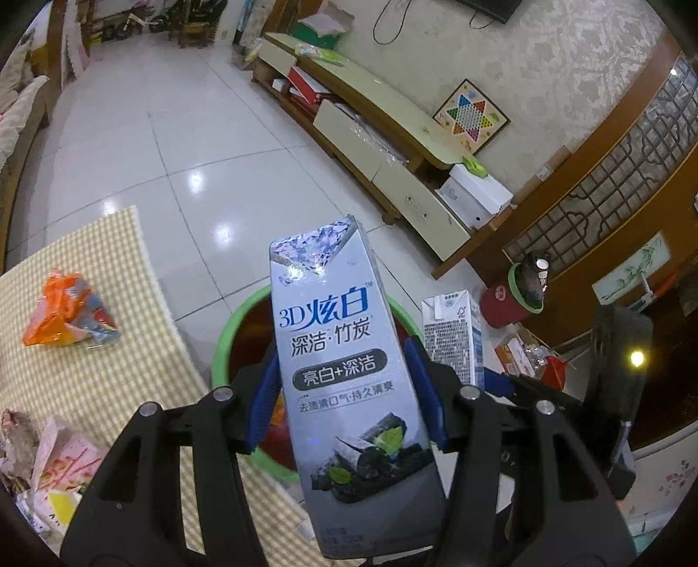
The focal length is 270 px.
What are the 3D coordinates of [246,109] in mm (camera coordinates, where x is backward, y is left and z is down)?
(-1281, 591, -964)

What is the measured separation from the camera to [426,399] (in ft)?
0.269

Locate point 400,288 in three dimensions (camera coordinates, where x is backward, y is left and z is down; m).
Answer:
(-1.043, -0.209, 0.055)

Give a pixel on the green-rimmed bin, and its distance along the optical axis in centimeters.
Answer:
(227, 335), 23.3 centimeters

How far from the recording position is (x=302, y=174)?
115.1 cm

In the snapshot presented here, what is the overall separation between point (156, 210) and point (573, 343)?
6.514 ft

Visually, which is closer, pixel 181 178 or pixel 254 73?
pixel 181 178

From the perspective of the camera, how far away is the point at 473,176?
0.951m

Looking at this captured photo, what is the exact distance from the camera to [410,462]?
0.232ft

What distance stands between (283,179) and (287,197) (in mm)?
112

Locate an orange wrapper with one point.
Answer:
(65, 315)

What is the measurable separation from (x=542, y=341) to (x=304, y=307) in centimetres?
152.3

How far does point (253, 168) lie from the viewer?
41.37 inches

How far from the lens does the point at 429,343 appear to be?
177 millimetres

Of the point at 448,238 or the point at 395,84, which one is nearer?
the point at 448,238

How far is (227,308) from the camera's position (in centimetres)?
72.3

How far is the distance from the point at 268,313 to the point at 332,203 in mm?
900

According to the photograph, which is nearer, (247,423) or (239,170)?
(247,423)

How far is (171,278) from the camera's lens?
685 mm

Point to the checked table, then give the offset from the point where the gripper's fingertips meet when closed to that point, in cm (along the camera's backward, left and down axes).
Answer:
(130, 349), offset (-7.3, 22.6, 4.4)

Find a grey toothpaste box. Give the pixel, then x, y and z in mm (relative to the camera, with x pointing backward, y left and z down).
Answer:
[349, 376], at (-93, -1, 37)
